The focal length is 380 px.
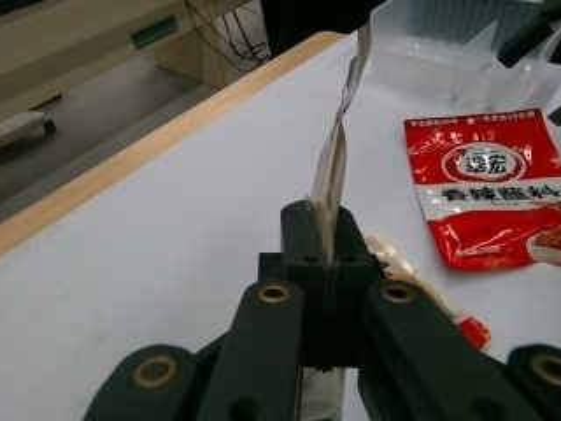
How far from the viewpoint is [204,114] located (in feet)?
1.994

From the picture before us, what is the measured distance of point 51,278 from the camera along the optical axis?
385mm

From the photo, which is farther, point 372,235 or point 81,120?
point 81,120

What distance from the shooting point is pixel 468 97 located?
1.680ft

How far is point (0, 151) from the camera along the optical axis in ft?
5.584

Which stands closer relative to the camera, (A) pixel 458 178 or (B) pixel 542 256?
(B) pixel 542 256

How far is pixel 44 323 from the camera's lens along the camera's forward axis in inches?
13.74

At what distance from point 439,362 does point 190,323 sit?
30.7cm

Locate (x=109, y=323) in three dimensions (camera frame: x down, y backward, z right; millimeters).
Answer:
(103, -342, -156)

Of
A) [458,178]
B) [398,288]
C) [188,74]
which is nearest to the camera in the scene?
[398,288]

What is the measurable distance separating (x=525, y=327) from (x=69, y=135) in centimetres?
190.4

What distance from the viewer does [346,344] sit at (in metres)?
0.084

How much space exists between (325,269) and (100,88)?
227.7cm

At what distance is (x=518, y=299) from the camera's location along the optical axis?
318mm

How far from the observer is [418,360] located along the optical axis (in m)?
0.055

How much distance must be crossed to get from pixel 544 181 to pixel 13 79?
146.2cm

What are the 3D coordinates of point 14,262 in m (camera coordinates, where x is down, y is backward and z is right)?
(0.056, -0.406, -0.291)

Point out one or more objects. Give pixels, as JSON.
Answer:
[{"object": "pouch", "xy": [332, 165]}]
